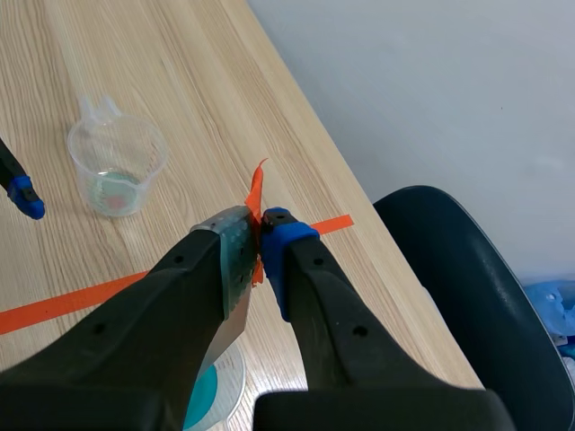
[request] Let me know whether pixel (x=108, y=257) is farther from the camera than 26cm.
[reply] Yes
[request] Order pixel (x=55, y=303) and pixel (x=200, y=202) by distance to the camera: which is closest?
[reply] Pixel (x=55, y=303)
[request] In this picture, how far from the camera is pixel (x=200, y=30), in cm?
[reply] 65.3cm
